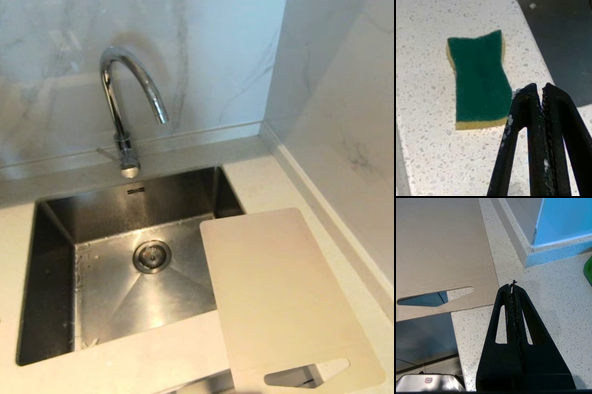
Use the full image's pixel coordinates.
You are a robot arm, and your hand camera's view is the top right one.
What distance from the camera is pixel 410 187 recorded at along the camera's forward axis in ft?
1.047

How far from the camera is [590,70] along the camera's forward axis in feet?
2.094

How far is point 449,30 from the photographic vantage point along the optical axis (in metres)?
0.411

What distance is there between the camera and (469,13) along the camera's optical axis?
42.1cm

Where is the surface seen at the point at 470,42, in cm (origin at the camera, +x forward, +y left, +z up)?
(38.4, 2.4, 5.7)

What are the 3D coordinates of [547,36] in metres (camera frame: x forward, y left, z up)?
(0.678, -0.098, 0.112)

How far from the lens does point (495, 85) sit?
1.185 feet

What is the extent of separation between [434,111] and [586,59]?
370 millimetres

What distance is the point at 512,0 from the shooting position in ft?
1.404

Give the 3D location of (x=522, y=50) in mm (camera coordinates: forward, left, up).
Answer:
(391, -30, 50)

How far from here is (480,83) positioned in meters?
0.360

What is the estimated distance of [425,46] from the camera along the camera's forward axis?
0.402 metres

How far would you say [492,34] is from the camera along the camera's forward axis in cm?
39.7
